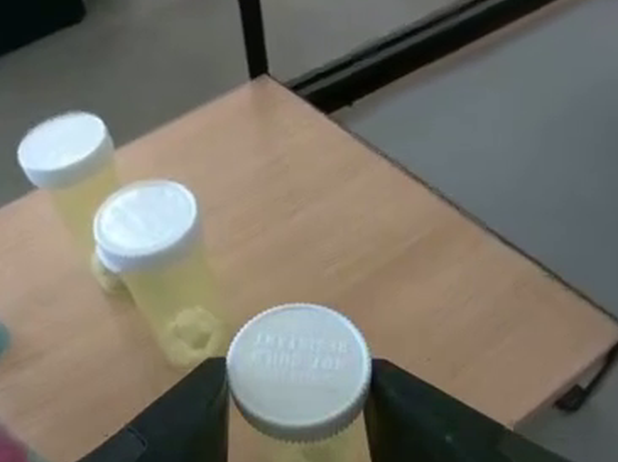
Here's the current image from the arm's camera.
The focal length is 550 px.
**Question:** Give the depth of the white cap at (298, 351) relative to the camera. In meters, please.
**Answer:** It's 0.098 meters away.

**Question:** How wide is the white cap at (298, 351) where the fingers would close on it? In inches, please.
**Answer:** It measures about 1.0 inches.

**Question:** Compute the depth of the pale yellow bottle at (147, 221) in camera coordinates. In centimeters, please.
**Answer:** It's 13.4 centimeters away.

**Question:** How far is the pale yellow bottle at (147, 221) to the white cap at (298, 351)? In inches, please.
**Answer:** Roughly 2.2 inches in a straight line.

